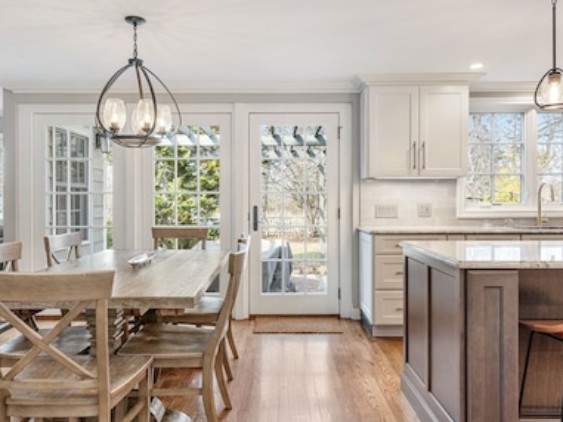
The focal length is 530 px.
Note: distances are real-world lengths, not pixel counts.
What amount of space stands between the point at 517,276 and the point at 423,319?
2.06 ft

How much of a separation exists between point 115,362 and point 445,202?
3695 mm

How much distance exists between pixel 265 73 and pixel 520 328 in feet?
9.96

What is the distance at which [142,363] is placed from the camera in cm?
201

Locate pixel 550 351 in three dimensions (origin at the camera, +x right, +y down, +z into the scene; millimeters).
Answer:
(1178, 620, 2304)

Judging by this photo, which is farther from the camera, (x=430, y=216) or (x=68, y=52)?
(x=430, y=216)

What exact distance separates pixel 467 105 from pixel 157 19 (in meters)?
2.74

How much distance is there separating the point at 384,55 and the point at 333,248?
5.91 feet

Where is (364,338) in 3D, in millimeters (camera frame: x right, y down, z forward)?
(670, 1037, 4247)

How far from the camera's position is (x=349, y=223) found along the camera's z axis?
4.93 metres

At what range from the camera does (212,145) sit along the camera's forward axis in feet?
16.5

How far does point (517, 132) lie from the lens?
16.7 feet

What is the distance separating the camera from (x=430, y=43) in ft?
12.4

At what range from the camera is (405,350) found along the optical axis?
3.00 m

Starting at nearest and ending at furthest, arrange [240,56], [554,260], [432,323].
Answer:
[554,260]
[432,323]
[240,56]

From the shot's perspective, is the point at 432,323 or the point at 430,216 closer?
the point at 432,323

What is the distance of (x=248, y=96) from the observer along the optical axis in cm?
498

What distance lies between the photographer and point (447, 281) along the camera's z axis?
223 centimetres

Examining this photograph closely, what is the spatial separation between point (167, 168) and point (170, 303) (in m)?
3.29

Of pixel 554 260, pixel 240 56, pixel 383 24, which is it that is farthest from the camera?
pixel 240 56

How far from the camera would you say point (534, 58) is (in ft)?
13.5

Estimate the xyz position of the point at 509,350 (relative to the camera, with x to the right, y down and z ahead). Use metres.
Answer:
(0.88, 0.54, 2.02)

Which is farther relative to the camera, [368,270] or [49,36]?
[368,270]
